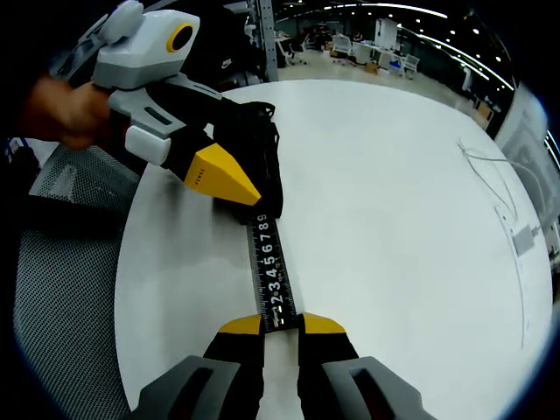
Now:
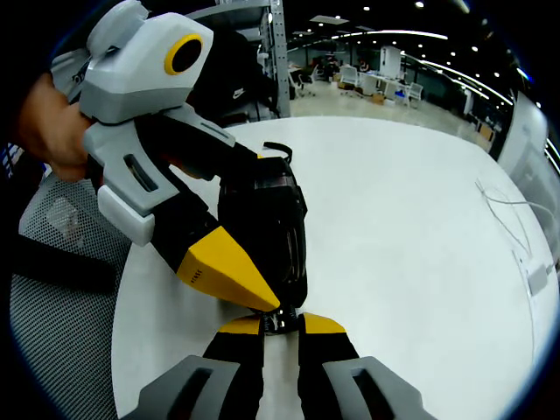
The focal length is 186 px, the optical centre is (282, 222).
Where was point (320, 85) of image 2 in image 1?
[312, 53]
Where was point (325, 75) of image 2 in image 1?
[316, 44]
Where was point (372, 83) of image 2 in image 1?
[366, 52]
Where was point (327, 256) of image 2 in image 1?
[304, 186]
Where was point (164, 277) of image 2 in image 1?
[165, 217]
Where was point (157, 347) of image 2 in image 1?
[157, 279]
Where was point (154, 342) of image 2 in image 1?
[154, 275]
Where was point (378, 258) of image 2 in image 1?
[351, 189]
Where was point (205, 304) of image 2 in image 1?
[200, 231]
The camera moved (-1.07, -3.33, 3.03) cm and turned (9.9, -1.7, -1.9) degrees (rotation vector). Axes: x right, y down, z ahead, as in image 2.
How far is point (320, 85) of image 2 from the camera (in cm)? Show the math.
Same point in image 1: (312, 53)
Lens distortion: too large to triangulate
Depth by eye ≈ 359.5 cm
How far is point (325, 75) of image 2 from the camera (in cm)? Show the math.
Same point in image 1: (316, 44)
Lens distortion: too large to triangulate
Depth by eye ≈ 357.5 cm
